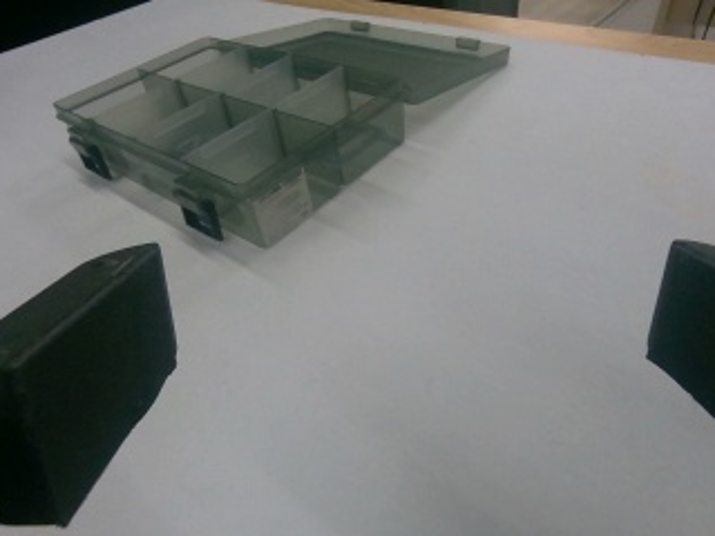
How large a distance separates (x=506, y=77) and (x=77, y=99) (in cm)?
30.5

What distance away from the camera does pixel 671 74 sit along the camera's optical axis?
13.16 inches

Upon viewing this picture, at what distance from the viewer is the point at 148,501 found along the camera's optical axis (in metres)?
0.165

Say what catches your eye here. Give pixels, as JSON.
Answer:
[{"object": "box", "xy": [240, 123]}]

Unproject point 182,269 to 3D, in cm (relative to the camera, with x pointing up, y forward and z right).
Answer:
(-0.1, 25.1, -8.9)

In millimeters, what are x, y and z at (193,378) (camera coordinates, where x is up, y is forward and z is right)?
(-45, 200, -67)

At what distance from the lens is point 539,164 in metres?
0.277

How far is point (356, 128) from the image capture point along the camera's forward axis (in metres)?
0.263

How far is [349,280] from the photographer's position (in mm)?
230

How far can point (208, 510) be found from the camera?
160 mm

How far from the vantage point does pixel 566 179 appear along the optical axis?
10.39 inches

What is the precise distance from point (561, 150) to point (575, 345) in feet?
0.473

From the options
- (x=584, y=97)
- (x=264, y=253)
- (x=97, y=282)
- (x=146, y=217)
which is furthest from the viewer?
(x=584, y=97)

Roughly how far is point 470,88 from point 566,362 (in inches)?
9.59

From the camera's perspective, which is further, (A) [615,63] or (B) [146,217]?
(A) [615,63]

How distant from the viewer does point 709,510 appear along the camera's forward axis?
140mm

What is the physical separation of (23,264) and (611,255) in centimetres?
30.4

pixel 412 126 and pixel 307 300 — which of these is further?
pixel 412 126
